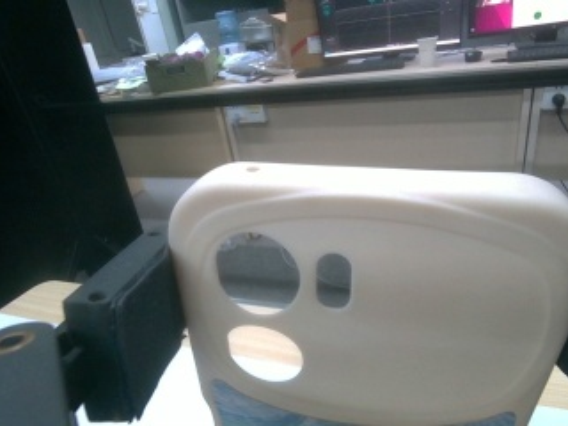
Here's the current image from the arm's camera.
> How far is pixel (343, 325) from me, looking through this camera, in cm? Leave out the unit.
8.0
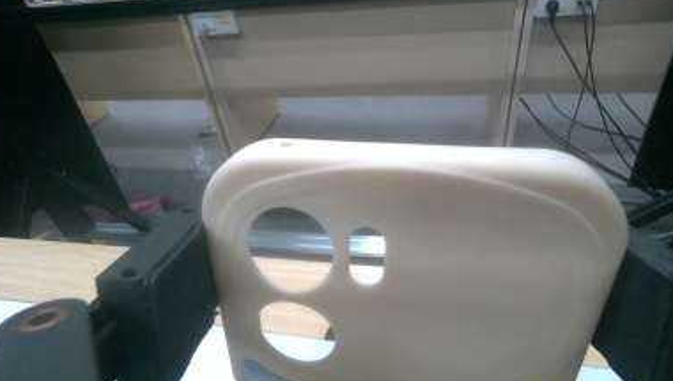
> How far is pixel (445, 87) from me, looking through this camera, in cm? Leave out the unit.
141.2
